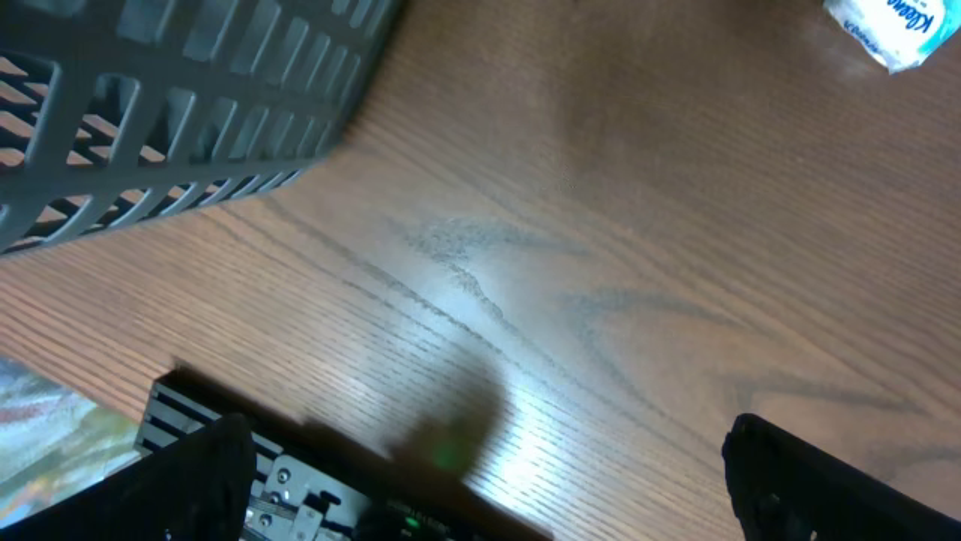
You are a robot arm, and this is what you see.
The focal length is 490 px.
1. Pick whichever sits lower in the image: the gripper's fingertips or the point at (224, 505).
the point at (224, 505)
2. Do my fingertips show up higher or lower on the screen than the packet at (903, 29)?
lower
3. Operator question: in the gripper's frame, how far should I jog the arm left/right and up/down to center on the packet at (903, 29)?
7.9 in right; 2.9 in up
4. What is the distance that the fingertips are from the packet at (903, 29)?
approx 11.3 in
